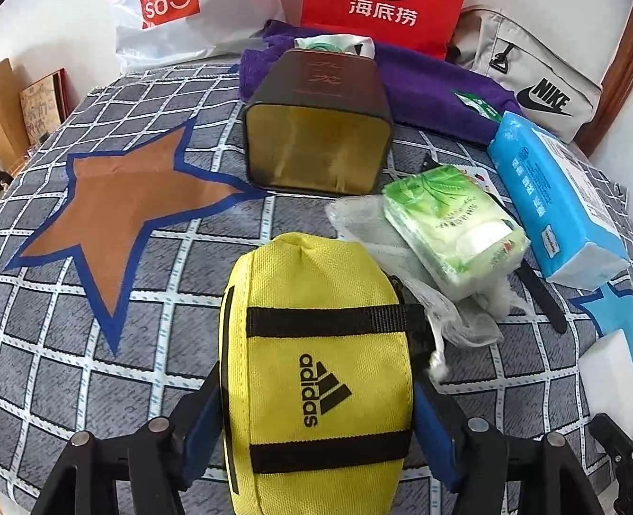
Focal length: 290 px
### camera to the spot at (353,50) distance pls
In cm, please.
approximately 30.1 cm

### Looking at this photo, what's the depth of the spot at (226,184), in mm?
approximately 177 mm

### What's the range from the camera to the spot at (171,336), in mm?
approximately 119 mm

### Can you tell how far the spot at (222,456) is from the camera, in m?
approximately 0.094 m

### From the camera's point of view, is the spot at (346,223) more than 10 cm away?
yes

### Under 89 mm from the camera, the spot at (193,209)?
no

